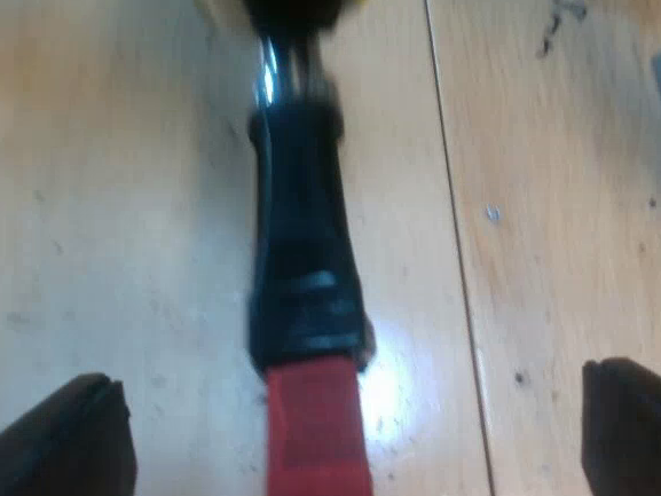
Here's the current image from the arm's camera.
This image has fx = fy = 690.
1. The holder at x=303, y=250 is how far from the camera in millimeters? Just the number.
150
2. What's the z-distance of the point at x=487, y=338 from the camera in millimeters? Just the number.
279
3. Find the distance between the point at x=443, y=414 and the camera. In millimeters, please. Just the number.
270
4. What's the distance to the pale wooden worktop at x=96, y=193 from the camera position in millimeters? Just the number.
298
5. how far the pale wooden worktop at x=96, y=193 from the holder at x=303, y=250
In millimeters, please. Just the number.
177
